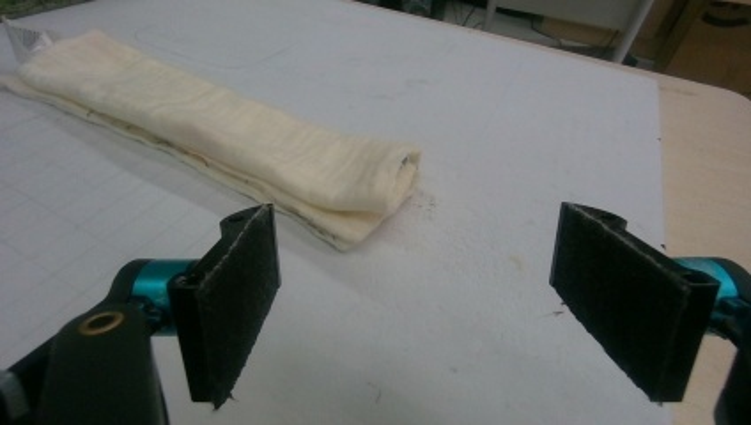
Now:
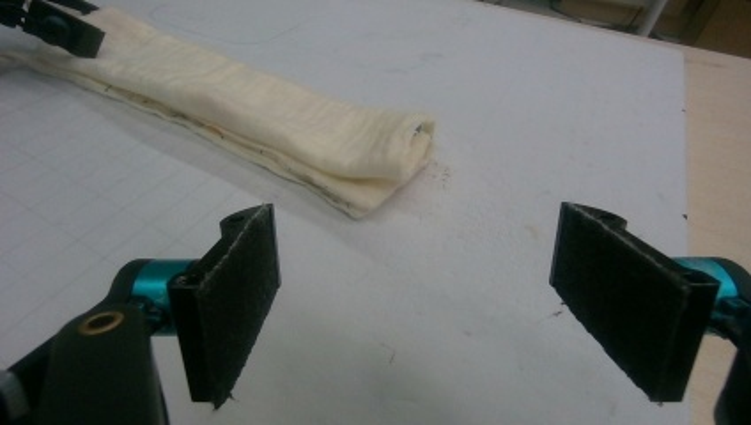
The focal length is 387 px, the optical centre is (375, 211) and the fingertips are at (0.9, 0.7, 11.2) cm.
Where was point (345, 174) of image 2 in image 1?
[331, 207]
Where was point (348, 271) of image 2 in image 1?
[334, 306]
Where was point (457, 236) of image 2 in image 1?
[443, 268]
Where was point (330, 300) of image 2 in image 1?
[316, 336]
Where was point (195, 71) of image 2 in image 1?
[180, 98]
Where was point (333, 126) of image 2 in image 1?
[319, 156]
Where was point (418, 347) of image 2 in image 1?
[405, 386]
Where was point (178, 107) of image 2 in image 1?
[162, 134]
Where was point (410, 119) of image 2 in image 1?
[396, 150]
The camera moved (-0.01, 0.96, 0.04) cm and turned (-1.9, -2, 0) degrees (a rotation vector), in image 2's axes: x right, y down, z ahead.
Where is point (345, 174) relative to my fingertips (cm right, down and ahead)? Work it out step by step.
Match in image 1: (331, 207)
Lens distortion: small
With the camera's turn undone = (331, 207) rotated by (1.9, 2, 0) degrees = (345, 194)
Shift in y = 194 - 174 = 20 px
Pixels from centre = 194 - 211 = -17 px
Depth = (focal length * move down - pixels from centre * move ahead) / shift = (387 * 0.96 - (-17) * 0.04) / 20 = (371.52 - (-0.68)) / 20 = 372.2 / 20 = 18.6 cm
Right of the camera = (x - centre x) * depth / focal length = (345 - 375) * 18.6 / 387 = -1.4 cm
Down from the camera = (y - centre y) * depth / focal length = (174 - 211) * 18.6 / 387 = -1.8 cm
Offset = (right, down, depth) - fingertips = (-1.4, -1.8, 18.6) - (0.9, 0.7, 11.2) = (-2.3, -2.5, 7.4) cm
Would the fingertips close on that exact spot? no
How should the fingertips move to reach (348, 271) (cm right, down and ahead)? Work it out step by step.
Match in image 1: (334, 306)
Lens distortion: small
With the camera's turn undone = (334, 306) rotated by (1.9, 2, 0) degrees = (348, 292)
Shift in y = 292 - 271 = 21 px
Pixels from centre = 292 - 211 = 81 px
Depth = (focal length * move down - pixels from centre * move ahead) / shift = (387 * 0.96 - 81 * 0.04) / 21 = (371.52 - 3.24) / 21 = 368.28 / 21 = 17.5 cm
Right of the camera = (x - centre x) * depth / focal length = (348 - 375) * 17.5 / 387 = -1.2 cm
Down from the camera = (y - centre y) * depth / focal length = (271 - 211) * 17.5 / 387 = 2.7 cm
Offset = (right, down, depth) - fingertips = (-1.2, 2.7, 17.5) - (0.9, 0.7, 11.2) = (-2.1, 2.0, 6.3) cm
Would the fingertips close on that exact spot? no
